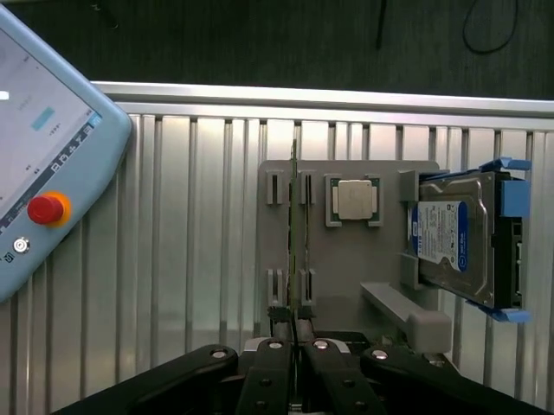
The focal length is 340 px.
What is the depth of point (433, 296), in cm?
39.5
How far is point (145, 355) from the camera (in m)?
0.390
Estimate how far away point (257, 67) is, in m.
1.239
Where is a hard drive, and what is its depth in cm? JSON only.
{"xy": [466, 229], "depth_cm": 27.6}
